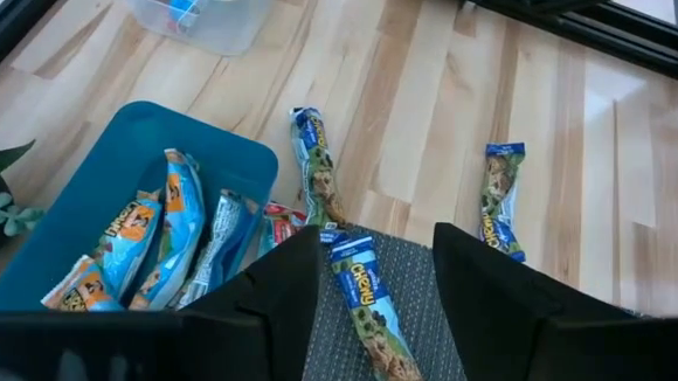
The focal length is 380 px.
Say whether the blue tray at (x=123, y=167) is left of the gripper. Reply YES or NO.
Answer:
YES
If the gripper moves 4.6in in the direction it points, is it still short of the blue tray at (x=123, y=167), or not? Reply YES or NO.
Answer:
YES
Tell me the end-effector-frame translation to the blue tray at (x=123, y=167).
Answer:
7.3in to the left, 1.6in down, 7.3in forward
